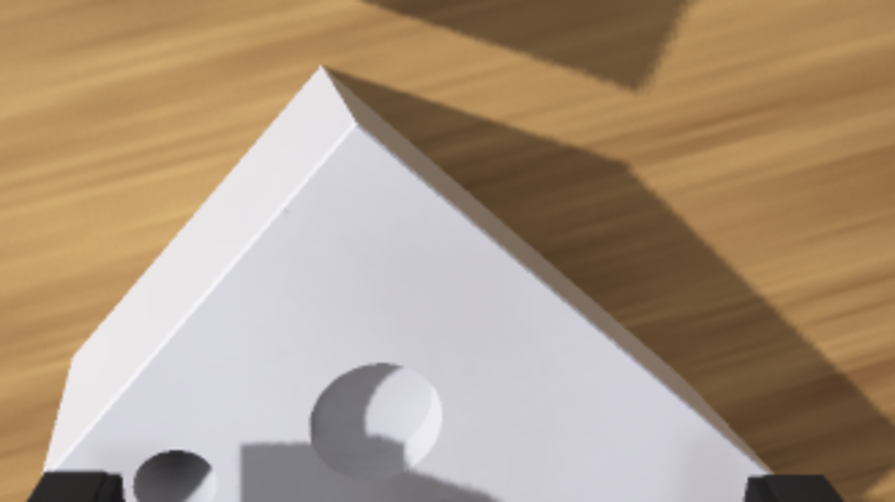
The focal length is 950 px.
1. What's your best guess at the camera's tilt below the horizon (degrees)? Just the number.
64
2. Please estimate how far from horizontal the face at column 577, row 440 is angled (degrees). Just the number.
0
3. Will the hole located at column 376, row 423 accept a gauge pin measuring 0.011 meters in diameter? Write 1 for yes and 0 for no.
1
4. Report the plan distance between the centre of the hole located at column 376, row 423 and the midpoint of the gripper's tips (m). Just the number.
0.004
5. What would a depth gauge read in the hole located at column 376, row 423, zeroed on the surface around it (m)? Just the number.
0.008
